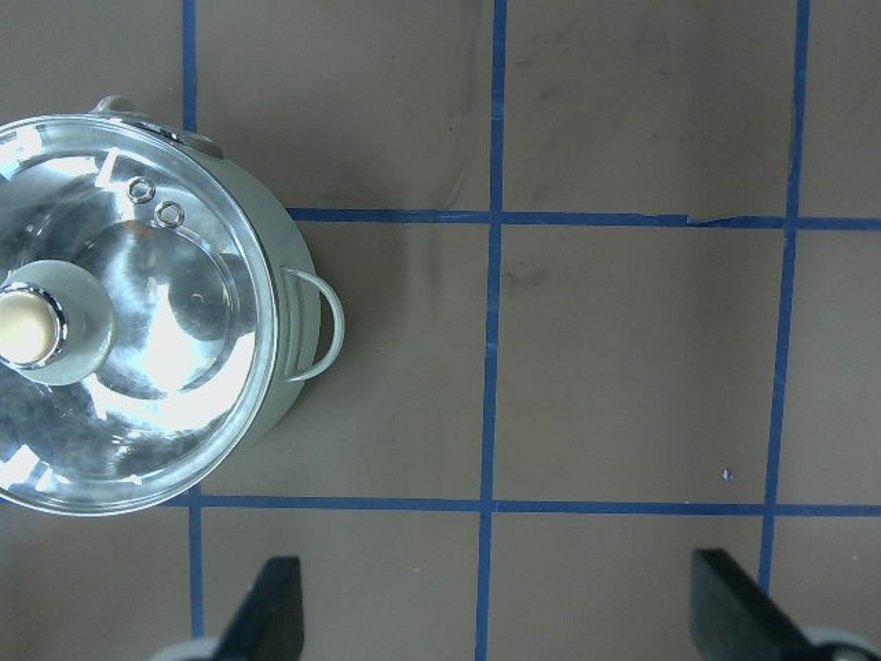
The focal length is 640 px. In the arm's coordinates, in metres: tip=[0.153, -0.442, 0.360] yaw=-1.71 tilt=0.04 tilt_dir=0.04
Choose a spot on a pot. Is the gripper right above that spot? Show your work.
Pot: pixel (160, 303)
Spot straight below the gripper: (463, 379)
Error right in the picture ≈ -0.194 m
Error up in the picture ≈ 0.067 m
Picture right, in the arm's axes = (cos(yaw), sin(yaw)) = (cos(-1.71), sin(-1.71)) = (-0.139, -0.990)
Picture up, in the arm's axes = (-sin(yaw), cos(yaw)) = (0.990, -0.139)
Move = error right × picture right + error up × picture up = -0.194 × (-0.139, -0.990) + 0.067 × (0.990, -0.139) = (0.093, 0.183) m
New position = tip + move = (0.153, -0.442) + (0.093, 0.183) = (0.246, -0.259) m
Distance to move = √(0.093² + 0.183²) = 0.205 m
Lined up (within 0.02 m)? 0.205 ≥ 0.02, so no
